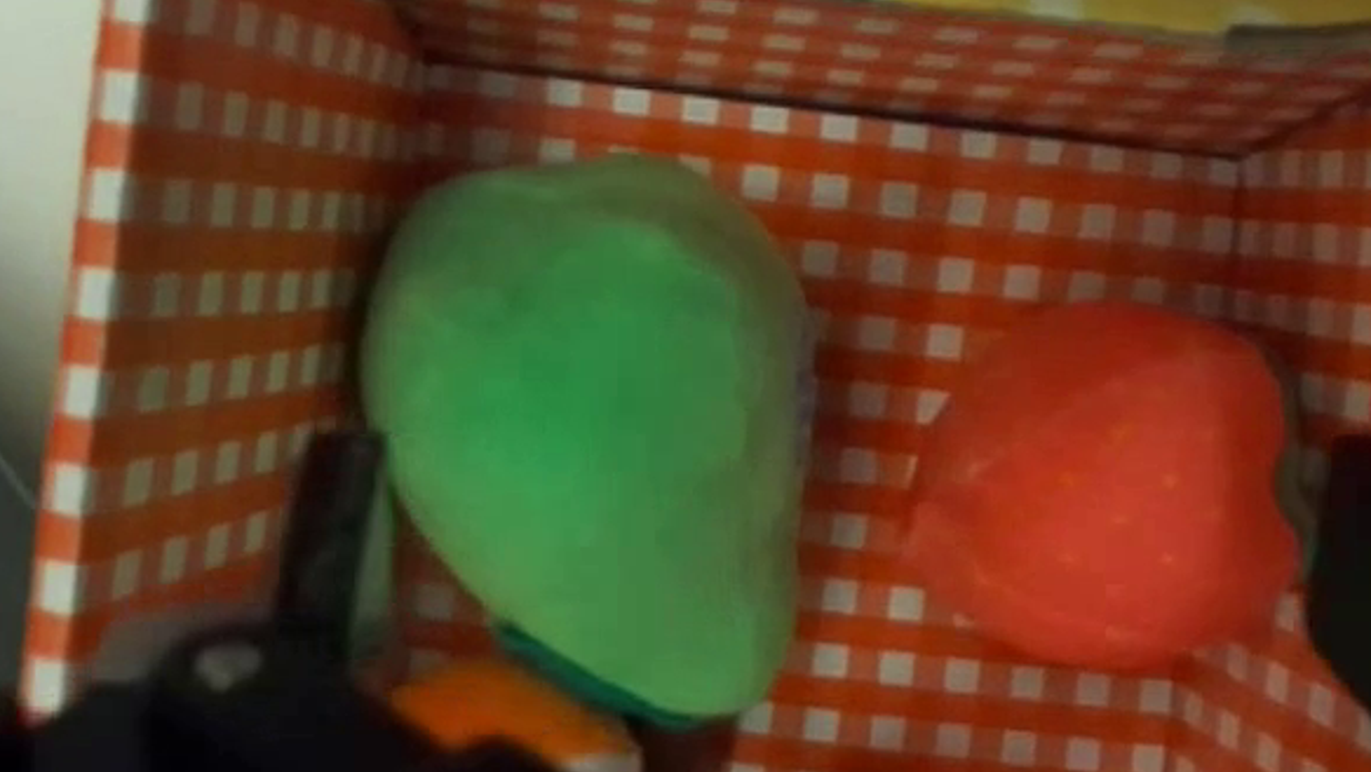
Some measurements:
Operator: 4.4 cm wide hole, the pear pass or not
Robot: no
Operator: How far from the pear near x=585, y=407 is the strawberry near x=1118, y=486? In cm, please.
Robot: 6.9 cm
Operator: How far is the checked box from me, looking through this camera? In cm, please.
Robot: 21.8 cm
